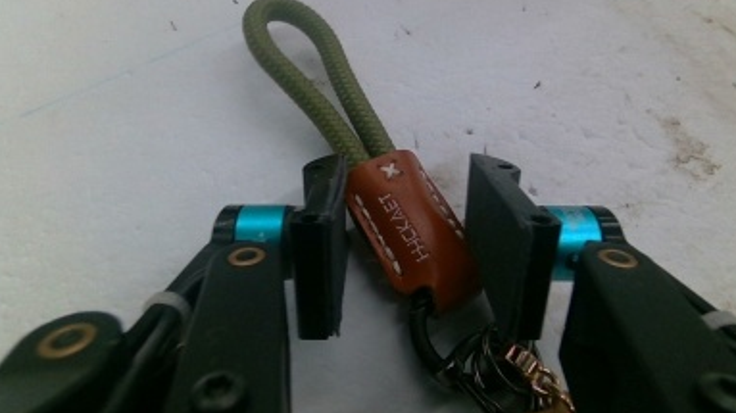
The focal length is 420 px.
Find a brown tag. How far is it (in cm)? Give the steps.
Pixel: (400, 210)
Opposite edges: (371, 160), (455, 304)
Apparent size = sqrt((455 - 371)**2 + (304 - 160)**2) = 167 px
True size ~ 3.6 cm
Depth = focal length * true size / apparent size = 420 * 3.6 / 167 = 9.1 cm
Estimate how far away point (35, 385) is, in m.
0.045
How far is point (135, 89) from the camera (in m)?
0.132
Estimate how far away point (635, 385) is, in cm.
4.9
